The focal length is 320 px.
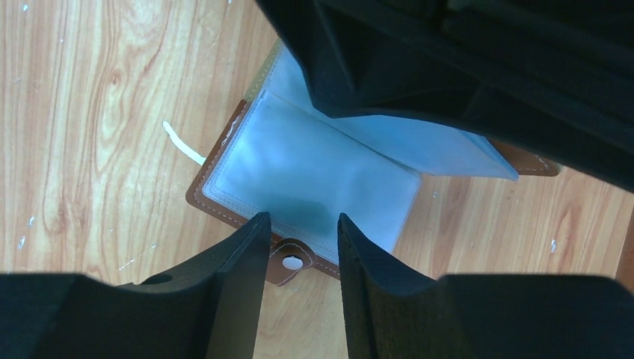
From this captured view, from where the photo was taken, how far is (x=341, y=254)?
0.404 feet

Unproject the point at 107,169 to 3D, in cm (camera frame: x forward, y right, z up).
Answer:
(15.0, -9.7, 0.4)

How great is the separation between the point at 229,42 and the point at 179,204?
0.272 feet

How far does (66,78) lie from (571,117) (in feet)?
0.584

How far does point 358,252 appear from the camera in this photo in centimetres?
9.5

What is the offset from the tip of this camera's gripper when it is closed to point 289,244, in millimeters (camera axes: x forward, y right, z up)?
(3, -6, -12)

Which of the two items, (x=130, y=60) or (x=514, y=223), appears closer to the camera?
(x=130, y=60)

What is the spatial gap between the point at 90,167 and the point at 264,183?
0.082 meters

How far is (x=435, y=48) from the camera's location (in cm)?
5.4

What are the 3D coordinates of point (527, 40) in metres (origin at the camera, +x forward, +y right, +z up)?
(0.044, 0.030, 0.019)

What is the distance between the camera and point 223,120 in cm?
15.8

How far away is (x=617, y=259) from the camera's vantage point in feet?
0.772

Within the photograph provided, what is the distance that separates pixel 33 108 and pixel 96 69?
0.104 feet

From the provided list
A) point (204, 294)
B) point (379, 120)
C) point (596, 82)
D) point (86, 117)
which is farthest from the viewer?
point (86, 117)

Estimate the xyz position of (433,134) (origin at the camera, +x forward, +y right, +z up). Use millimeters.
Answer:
(109, 40, 15)

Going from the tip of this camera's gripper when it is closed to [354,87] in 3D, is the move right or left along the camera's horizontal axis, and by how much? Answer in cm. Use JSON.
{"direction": "right", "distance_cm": 1.8}

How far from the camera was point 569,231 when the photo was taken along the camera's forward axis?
221 millimetres

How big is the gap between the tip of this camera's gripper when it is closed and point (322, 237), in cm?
1.8

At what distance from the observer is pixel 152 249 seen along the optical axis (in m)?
0.161

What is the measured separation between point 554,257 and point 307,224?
0.185 meters

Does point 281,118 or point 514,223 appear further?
point 514,223

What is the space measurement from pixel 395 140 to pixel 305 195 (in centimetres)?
4.9

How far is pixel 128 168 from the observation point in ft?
0.500

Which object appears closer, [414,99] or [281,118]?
[414,99]

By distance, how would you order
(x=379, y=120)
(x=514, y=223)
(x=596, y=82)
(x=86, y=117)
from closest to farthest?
(x=596, y=82) → (x=379, y=120) → (x=86, y=117) → (x=514, y=223)

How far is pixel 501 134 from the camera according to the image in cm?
6.2

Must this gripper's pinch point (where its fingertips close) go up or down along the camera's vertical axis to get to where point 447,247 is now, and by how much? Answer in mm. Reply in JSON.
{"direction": "down", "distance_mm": 24}
